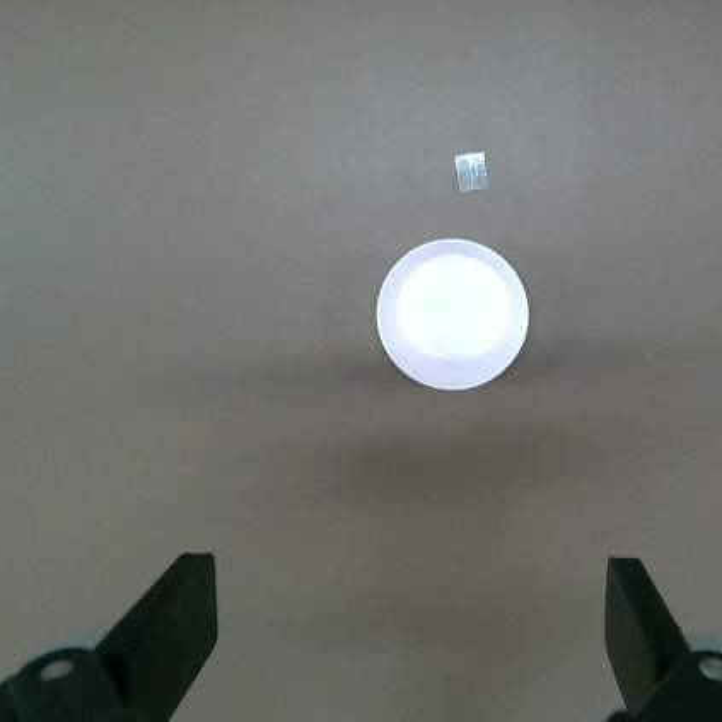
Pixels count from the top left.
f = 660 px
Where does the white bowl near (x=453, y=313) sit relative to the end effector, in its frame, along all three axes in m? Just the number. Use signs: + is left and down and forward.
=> (-0.01, -0.03, +0.40)
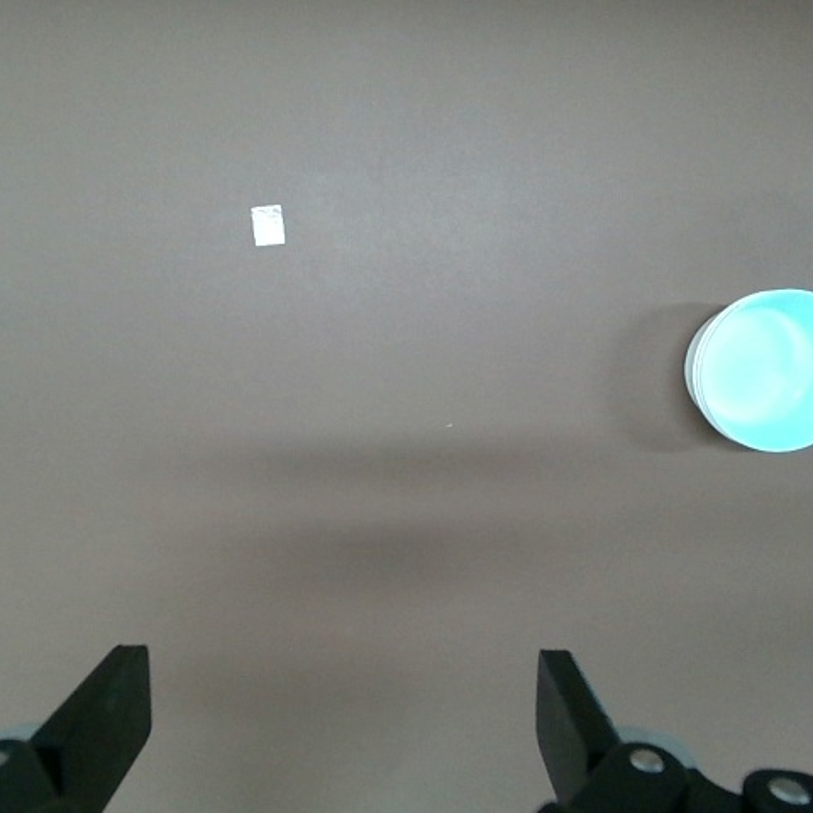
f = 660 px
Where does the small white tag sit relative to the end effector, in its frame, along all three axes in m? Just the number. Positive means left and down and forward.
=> (+0.09, -0.18, +0.38)
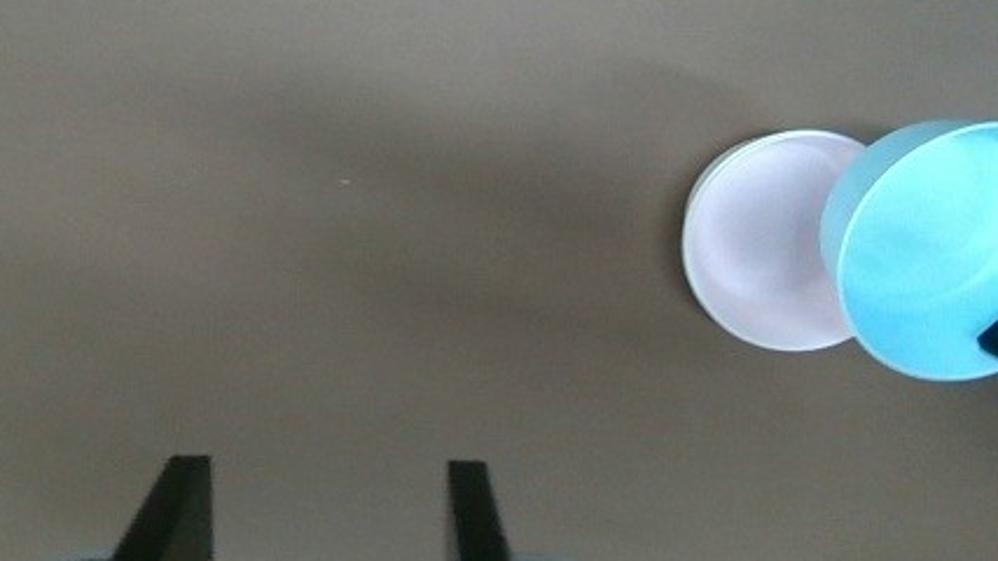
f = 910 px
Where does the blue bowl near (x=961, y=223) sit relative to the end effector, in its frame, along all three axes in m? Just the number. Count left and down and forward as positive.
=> (-0.31, +0.00, +0.31)
